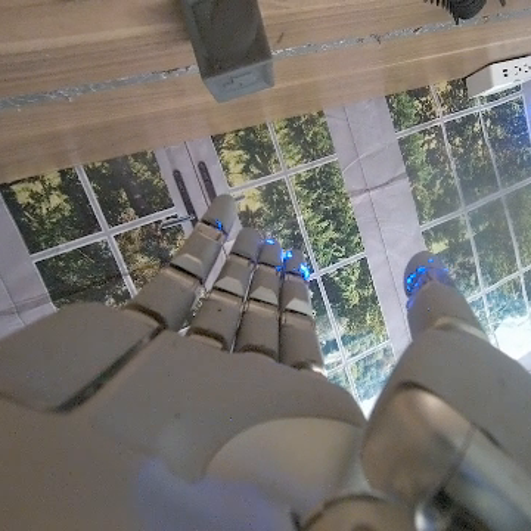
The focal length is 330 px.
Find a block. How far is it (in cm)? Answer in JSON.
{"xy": [226, 42], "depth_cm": 23.4}
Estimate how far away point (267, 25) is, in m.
0.299
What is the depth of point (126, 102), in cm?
36.2
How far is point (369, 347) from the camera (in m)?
0.727
